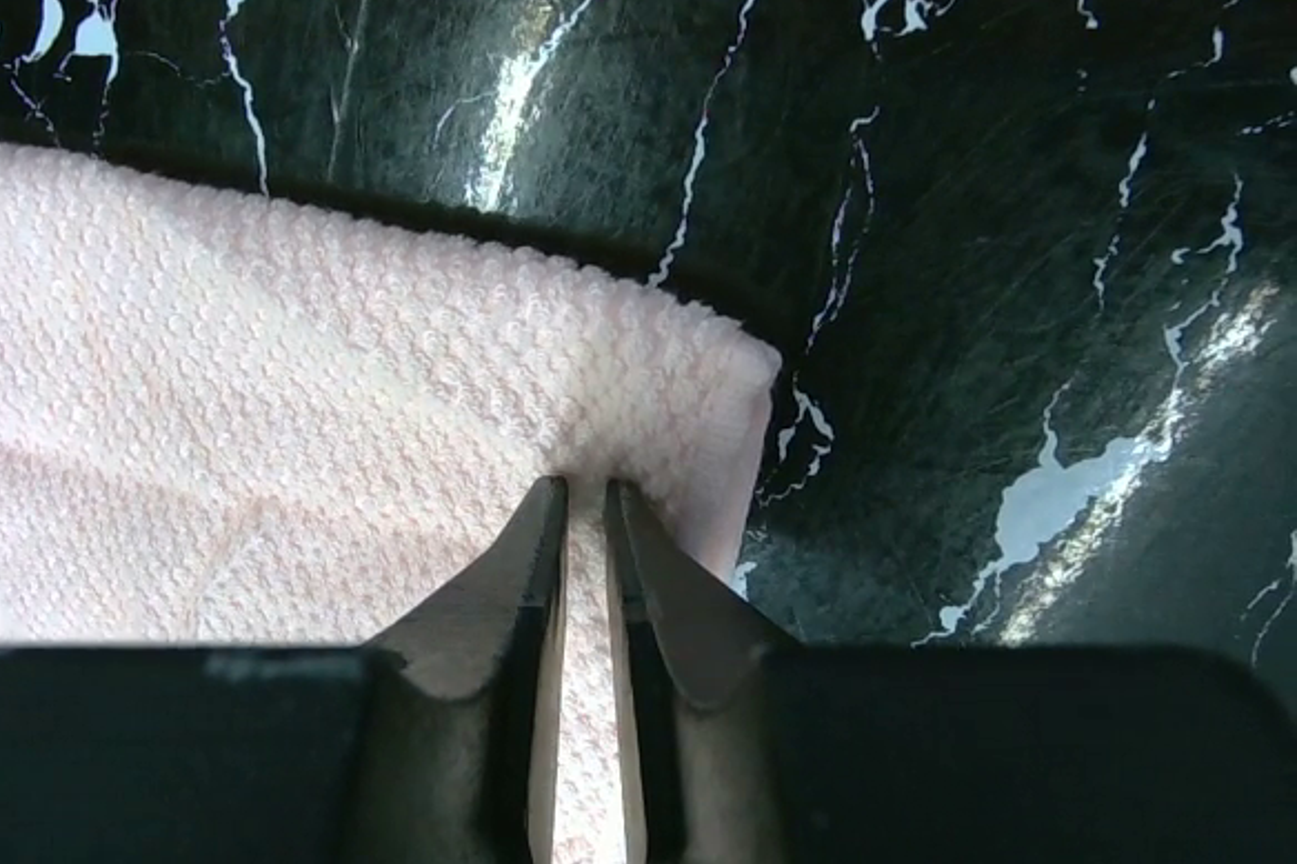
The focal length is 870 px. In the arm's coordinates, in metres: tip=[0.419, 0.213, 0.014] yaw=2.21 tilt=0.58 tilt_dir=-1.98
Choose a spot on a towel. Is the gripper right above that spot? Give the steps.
Towel: at (183, 414)
Spot straight below the gripper: (584, 498)
Offset right in the picture ≈ -0.080 m
Offset up in the picture ≈ 0.007 m
Picture right, in the arm's axes = (cos(yaw), sin(yaw)) = (cos(2.21), sin(2.21)) = (-0.597, 0.803)
Picture up, in the arm's axes = (-sin(yaw), cos(yaw)) = (-0.803, -0.597)
Move = offset right * picture right + offset up * picture up = -0.080 * (-0.597, 0.803) + 0.007 * (-0.803, -0.597) = (0.042, -0.068) m
Goal = tip + move = (0.419, 0.213) + (0.042, -0.068) = (0.461, 0.145) m
Distance to move = sqrt(0.042^2 + (-0.068)^2) = 0.080 m
Lined up (within 0.02 m)? 0.080 >= 0.02, so no
